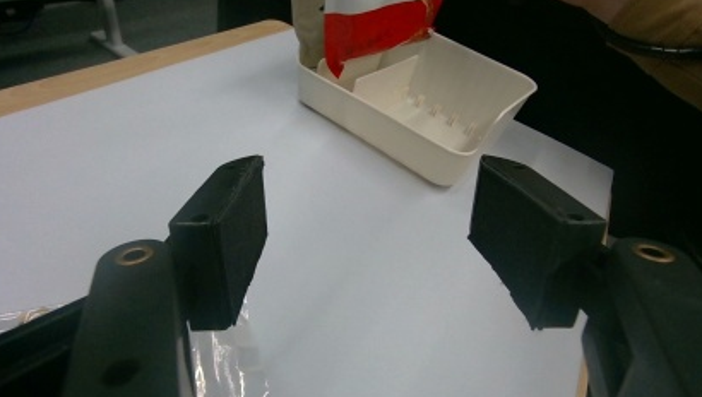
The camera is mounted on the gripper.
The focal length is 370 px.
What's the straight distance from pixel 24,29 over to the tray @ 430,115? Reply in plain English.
A string stretched from pixel 24,29 to the tray @ 430,115 would measure 1999 mm.
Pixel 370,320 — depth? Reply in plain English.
Pixel 370,320 sits 262 mm from the camera.
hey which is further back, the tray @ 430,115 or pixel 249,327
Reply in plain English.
Between the tray @ 430,115 and pixel 249,327, the object deeper in the scene is the tray @ 430,115.
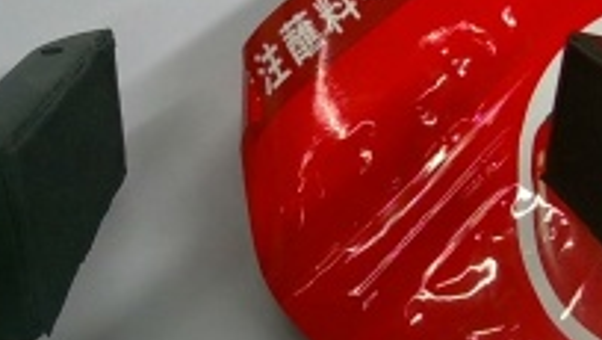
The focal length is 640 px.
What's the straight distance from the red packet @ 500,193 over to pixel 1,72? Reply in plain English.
A string stretched from the red packet @ 500,193 to pixel 1,72 would measure 91 mm.
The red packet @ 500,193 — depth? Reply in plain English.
The red packet @ 500,193 sits 117 mm from the camera.
